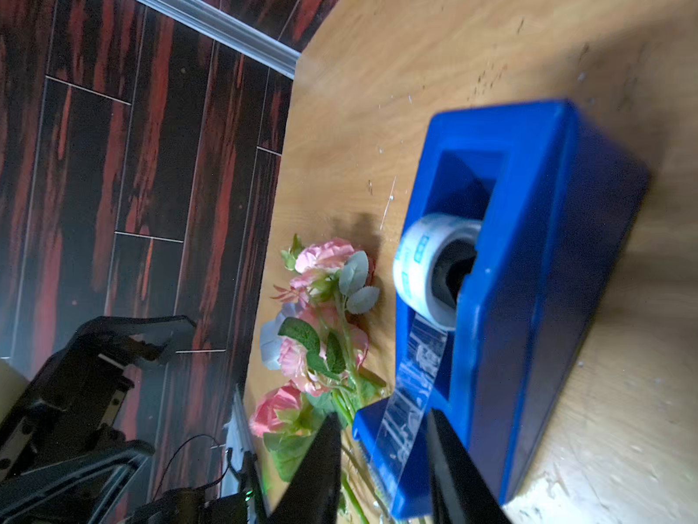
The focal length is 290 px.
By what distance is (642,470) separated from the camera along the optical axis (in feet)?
0.30

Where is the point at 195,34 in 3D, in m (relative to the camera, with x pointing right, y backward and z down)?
(-0.306, -0.622, -0.429)

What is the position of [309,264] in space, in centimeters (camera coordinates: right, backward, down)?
(-3.2, -25.5, 0.2)

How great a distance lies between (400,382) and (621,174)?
10.5 centimetres

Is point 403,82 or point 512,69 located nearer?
point 512,69

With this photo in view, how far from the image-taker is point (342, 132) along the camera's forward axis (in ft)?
1.17

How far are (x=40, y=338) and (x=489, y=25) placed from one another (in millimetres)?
836

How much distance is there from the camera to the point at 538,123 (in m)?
0.07

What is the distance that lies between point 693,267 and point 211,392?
867 millimetres

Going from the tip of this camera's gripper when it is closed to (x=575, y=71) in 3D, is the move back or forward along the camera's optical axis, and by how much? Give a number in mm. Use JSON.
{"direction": "forward", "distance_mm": 30}

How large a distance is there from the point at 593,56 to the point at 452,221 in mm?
108

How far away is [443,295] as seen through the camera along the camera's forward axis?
96 millimetres

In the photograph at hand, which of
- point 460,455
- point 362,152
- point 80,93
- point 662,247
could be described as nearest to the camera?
point 460,455

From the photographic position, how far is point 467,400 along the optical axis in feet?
0.31

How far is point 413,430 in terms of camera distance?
11.0 centimetres

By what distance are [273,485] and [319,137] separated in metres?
0.47

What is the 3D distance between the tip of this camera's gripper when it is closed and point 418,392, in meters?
0.03

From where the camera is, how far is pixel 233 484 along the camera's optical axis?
0.49 metres

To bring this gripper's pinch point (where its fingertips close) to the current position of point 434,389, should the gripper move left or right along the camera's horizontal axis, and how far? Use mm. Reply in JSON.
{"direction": "right", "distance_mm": 23}

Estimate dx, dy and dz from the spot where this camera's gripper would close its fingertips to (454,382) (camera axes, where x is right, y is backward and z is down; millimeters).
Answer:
(27, -3, -11)

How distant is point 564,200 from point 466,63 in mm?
155

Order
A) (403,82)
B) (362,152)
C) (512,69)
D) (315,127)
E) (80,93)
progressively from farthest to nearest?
(80,93) → (315,127) → (362,152) → (403,82) → (512,69)

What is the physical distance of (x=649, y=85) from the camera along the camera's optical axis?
0.10 meters

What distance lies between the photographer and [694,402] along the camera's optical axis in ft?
0.27

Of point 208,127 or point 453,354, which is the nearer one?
point 453,354

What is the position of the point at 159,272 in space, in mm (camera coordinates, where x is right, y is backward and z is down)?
(-403, -671, 21)

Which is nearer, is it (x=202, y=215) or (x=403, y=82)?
(x=403, y=82)
